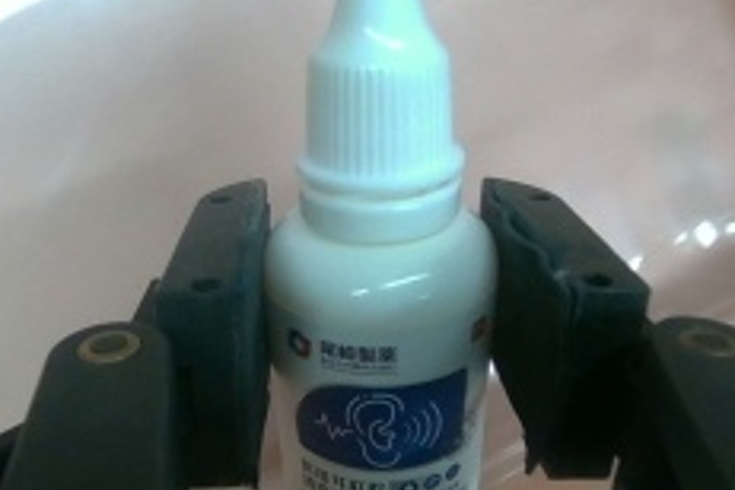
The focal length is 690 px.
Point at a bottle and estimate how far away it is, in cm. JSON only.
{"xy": [380, 256], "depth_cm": 9.1}
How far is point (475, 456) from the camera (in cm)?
10.7
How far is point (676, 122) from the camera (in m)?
0.138
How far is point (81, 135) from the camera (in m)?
0.123
